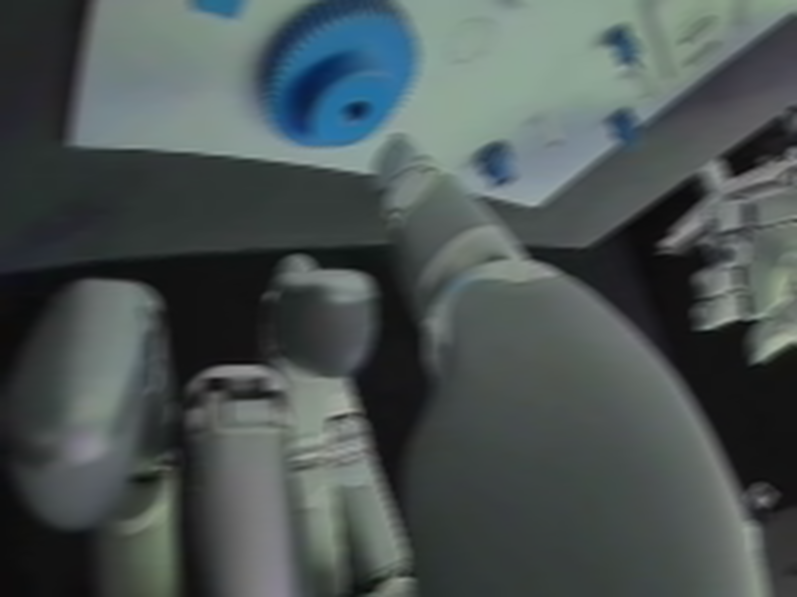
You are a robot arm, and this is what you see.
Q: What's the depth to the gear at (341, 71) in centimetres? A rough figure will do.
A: 13
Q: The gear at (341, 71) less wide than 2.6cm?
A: No
